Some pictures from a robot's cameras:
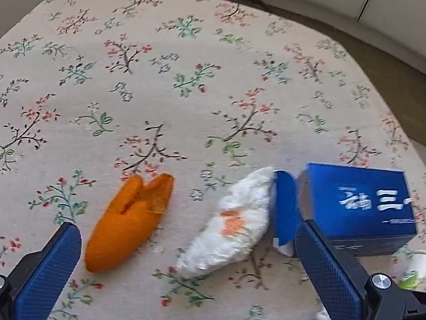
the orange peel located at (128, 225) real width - 35 mm
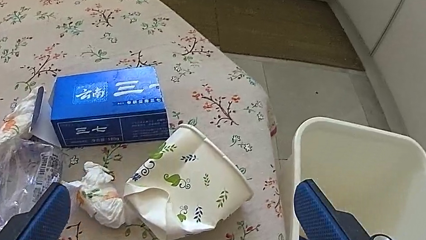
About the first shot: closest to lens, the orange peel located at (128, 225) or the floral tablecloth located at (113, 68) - The orange peel
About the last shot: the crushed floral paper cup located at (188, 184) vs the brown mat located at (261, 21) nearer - The crushed floral paper cup
